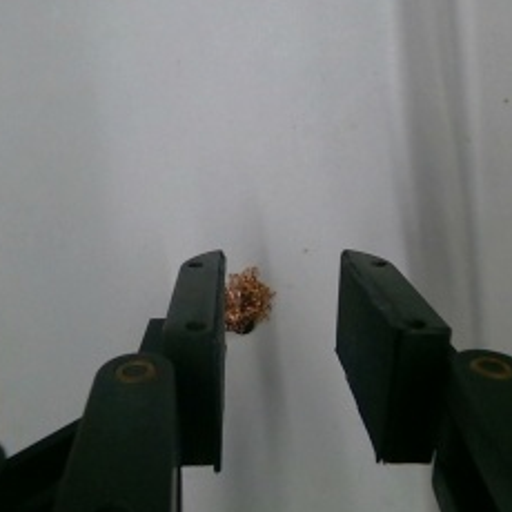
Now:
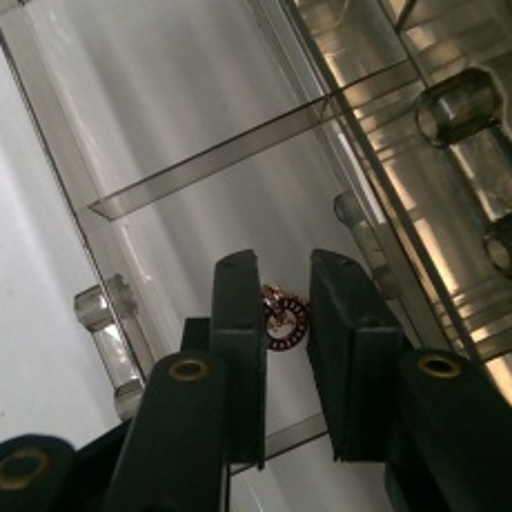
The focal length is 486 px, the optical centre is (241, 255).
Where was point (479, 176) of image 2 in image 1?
moved
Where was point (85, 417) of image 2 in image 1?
hidden
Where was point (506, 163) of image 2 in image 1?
on the gripper
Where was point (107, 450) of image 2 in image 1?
on the gripper
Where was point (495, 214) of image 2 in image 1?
on the gripper
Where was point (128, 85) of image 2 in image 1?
out of view
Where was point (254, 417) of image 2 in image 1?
on the gripper
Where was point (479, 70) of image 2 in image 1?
on the gripper
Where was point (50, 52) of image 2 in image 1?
out of view
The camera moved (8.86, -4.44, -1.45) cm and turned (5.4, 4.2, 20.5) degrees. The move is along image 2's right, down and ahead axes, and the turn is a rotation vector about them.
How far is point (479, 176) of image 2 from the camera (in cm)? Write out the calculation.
Same point in image 1: it moved, so can't triangulate
Depth ~ 8.1 cm
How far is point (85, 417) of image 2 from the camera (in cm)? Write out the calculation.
Same point in image 1: hidden, so can't triangulate
Depth ~ 16.0 cm
